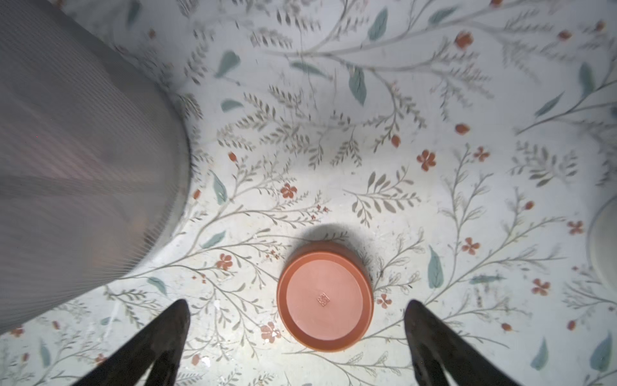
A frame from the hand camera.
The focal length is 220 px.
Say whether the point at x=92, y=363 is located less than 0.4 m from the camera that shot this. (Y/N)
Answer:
Y
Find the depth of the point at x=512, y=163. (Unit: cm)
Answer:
19.0
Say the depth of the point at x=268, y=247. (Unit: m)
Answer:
0.208
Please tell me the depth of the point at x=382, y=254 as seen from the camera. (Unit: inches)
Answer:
7.8
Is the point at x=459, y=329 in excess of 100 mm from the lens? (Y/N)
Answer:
Y
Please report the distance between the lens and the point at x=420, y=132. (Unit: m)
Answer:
0.198
